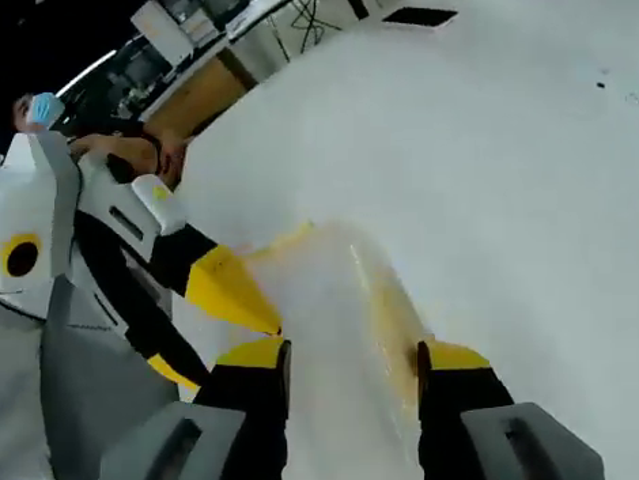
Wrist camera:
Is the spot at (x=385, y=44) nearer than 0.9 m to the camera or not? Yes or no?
yes
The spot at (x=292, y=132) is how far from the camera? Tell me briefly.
Estimated at 0.380 m.
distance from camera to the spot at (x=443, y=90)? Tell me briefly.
It's roughly 0.272 m from the lens.
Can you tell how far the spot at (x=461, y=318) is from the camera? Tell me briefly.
0.173 m, roughly.
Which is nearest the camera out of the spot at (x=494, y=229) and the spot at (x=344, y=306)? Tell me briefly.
Closer: the spot at (x=494, y=229)
